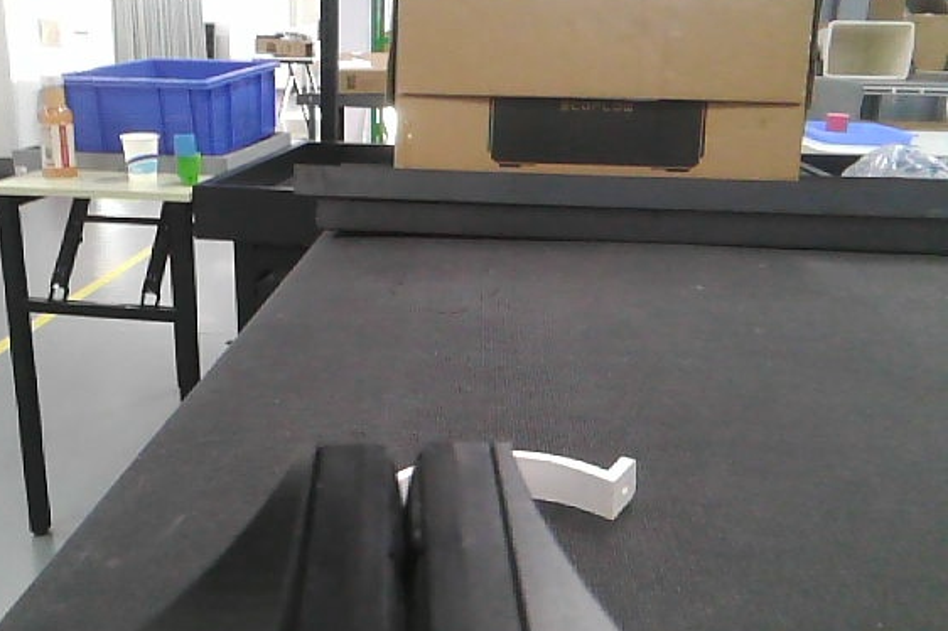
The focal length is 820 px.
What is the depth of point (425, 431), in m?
0.519
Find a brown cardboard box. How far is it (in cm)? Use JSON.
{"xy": [601, 49], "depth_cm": 99.2}
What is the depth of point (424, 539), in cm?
8.9
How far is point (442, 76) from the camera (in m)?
1.021
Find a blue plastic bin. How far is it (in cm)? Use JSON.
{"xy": [218, 100], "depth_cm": 172.7}
